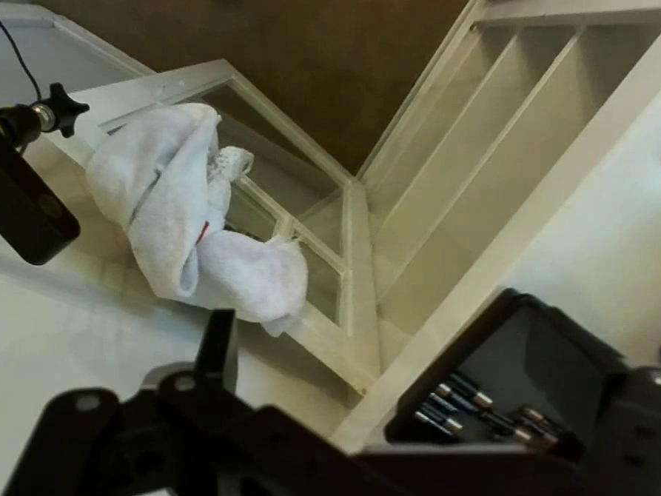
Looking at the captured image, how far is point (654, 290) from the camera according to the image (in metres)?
0.45

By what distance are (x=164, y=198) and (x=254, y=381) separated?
0.764 ft

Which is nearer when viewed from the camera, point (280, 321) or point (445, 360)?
point (445, 360)

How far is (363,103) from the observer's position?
1.45 m

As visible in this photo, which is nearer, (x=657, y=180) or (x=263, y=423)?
(x=263, y=423)

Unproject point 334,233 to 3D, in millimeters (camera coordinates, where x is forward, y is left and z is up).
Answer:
(1028, -7, 27)

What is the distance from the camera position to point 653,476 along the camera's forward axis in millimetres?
85

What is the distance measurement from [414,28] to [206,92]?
0.60 meters

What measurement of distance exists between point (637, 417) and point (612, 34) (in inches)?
29.50

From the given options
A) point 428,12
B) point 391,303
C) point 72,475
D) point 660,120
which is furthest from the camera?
point 428,12

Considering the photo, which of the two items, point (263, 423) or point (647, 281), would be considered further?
point (647, 281)

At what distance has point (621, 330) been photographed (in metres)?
0.46

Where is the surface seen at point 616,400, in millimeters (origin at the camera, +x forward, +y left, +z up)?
(107, -53, -29)

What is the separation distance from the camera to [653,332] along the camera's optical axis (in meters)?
0.47

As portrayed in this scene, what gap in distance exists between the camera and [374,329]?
2.363 ft

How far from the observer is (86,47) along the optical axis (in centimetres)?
129.9

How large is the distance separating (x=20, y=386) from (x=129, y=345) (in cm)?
12.4

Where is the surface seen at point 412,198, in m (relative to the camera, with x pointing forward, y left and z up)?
(1.071, -0.157, 0.095)

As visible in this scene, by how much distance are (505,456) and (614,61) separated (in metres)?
0.77

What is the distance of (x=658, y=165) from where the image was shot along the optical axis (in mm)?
411

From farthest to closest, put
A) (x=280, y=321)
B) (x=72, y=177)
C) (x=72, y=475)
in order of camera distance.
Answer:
(x=72, y=177), (x=280, y=321), (x=72, y=475)

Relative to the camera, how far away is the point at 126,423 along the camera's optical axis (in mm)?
106

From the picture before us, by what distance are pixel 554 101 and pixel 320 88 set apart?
31.37 inches
